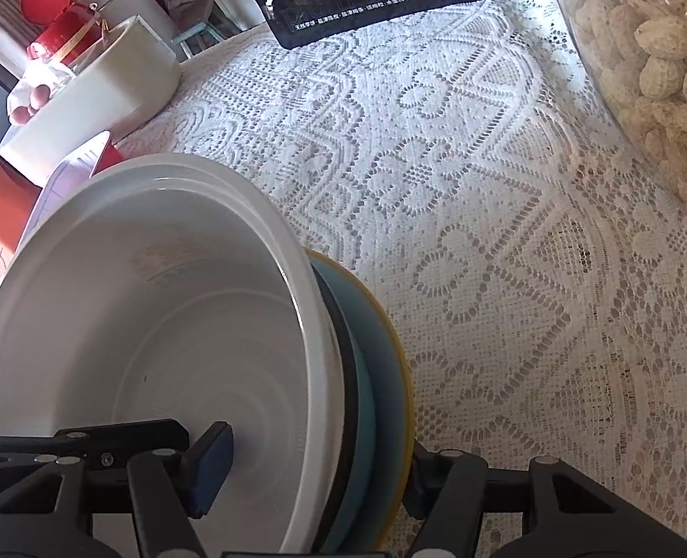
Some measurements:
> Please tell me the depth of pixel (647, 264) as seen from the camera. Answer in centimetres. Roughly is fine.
17 centimetres
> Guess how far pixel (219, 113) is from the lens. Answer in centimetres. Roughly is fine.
38 centimetres
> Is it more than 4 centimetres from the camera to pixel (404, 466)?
Yes
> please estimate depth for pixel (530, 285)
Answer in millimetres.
188 millimetres
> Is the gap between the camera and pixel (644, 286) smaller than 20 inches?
Yes
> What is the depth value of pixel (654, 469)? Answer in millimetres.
128 millimetres
